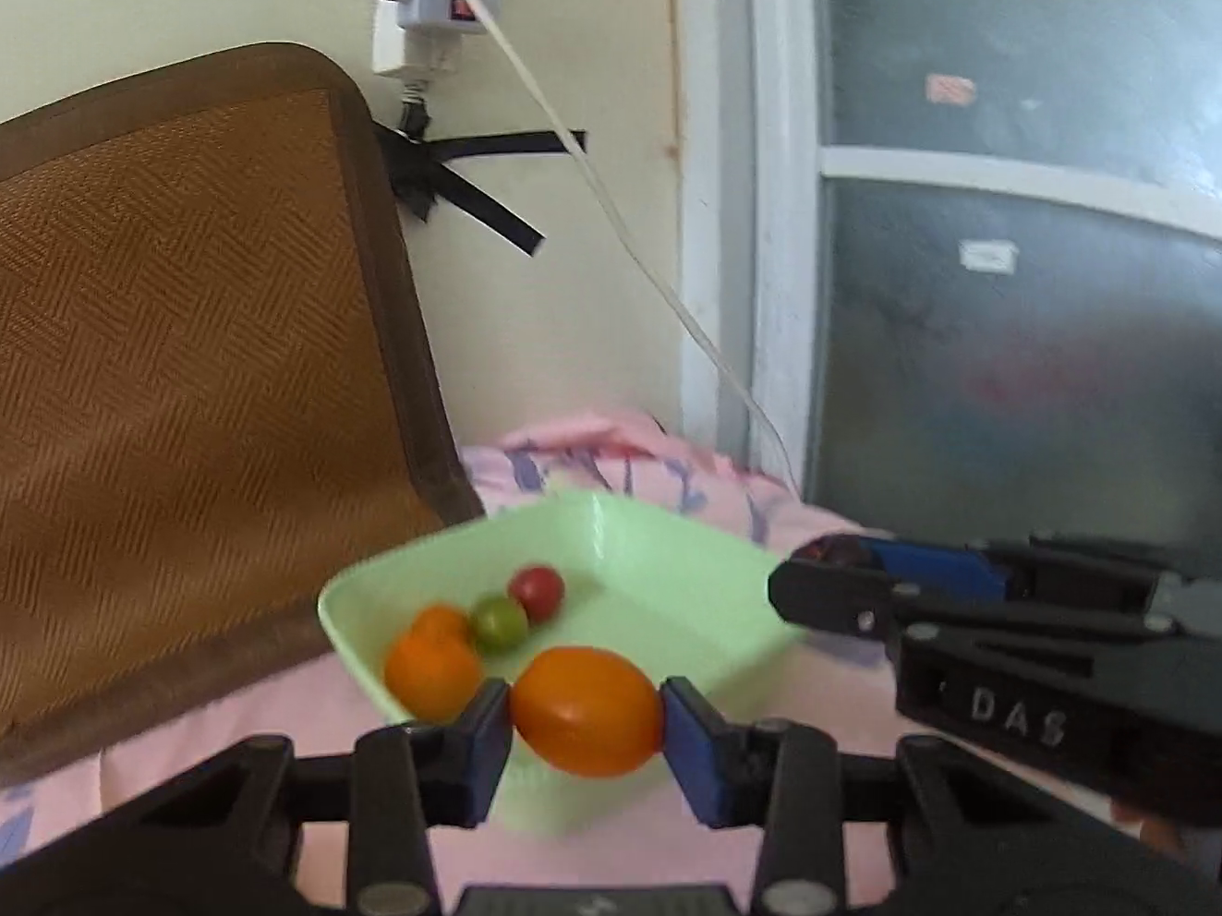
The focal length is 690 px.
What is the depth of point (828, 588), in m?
0.175
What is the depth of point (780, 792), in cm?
8.3
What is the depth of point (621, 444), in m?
0.525
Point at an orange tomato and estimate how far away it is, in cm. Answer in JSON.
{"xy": [586, 709], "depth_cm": 13.7}
